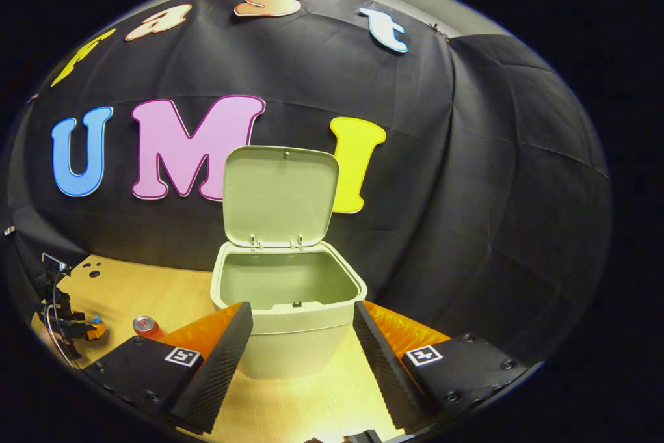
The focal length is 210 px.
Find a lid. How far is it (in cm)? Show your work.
Position in the image: (279, 179)
Opposite edges: (223, 194), (334, 200)
Apparent span = √((334 - 223)² + (200 - 194)²) = 111 px
Actual span ≈ 18.9 cm
Distance = focal length × actual span / apparent span = 210 × 18.9 / 111 = 35.8 cm
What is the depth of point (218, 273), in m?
0.26
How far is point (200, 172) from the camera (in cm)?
47.0
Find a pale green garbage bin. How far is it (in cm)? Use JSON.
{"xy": [283, 271], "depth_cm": 42.0}
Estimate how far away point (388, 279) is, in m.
0.78
